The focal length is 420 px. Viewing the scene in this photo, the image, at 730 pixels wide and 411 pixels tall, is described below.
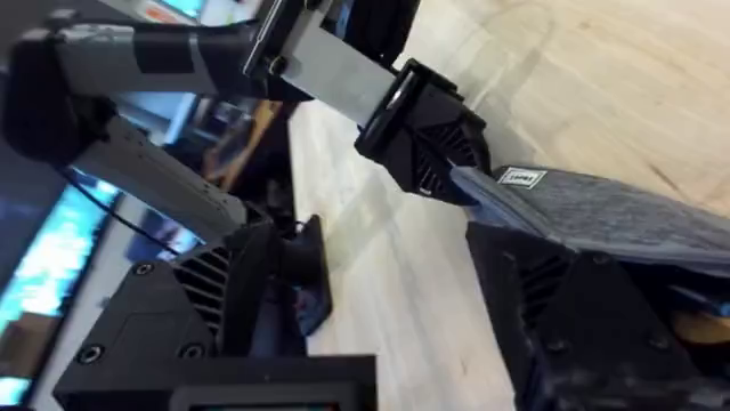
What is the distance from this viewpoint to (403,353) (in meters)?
0.424

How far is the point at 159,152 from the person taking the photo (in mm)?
482

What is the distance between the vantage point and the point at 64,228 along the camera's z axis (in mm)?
2335

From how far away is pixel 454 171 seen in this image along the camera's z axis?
32.7cm

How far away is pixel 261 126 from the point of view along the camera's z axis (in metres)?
1.507

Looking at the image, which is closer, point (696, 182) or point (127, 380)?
point (127, 380)

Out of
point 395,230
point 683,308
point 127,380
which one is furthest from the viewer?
point 395,230

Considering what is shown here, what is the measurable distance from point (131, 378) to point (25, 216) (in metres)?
2.851

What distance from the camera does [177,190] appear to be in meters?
0.489

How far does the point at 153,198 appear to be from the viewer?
1.575 feet

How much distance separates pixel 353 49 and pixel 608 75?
0.216 meters

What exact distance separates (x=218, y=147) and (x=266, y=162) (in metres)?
0.619

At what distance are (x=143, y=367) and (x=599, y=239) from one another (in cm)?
21.9

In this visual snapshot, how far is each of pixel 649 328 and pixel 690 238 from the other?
11.8cm

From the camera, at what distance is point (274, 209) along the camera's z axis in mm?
2883

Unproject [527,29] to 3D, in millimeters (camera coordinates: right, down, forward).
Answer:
(166, -181, 441)

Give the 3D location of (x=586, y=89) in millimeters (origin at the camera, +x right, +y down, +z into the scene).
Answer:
(183, -93, 352)

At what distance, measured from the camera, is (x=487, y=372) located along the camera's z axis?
33.7 cm

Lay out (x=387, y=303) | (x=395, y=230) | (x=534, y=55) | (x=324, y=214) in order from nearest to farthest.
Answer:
(x=534, y=55) → (x=387, y=303) → (x=395, y=230) → (x=324, y=214)

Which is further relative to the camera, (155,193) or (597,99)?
(155,193)

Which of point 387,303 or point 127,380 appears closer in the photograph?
point 127,380

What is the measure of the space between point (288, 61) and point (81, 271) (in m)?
2.467

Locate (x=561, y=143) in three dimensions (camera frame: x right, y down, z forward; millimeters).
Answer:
(163, -48, 355)
